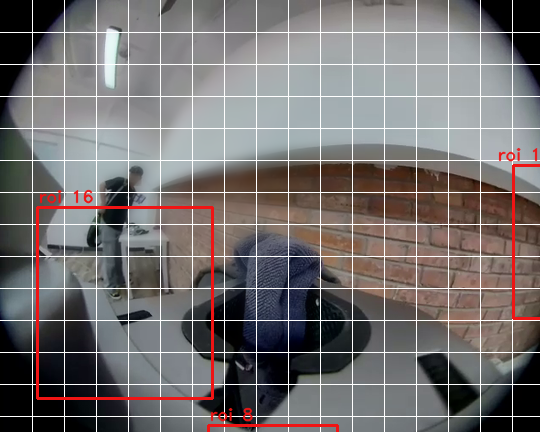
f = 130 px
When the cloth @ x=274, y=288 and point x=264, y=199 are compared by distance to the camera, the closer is the cloth @ x=274, y=288.
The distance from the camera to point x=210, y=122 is 607 millimetres.
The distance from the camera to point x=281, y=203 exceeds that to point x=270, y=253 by 402 millimetres.
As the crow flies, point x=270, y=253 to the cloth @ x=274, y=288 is 21 millimetres.
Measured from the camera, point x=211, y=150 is 554 millimetres away.
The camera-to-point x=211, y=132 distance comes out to 579 millimetres.
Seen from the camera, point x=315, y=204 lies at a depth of 402 millimetres.
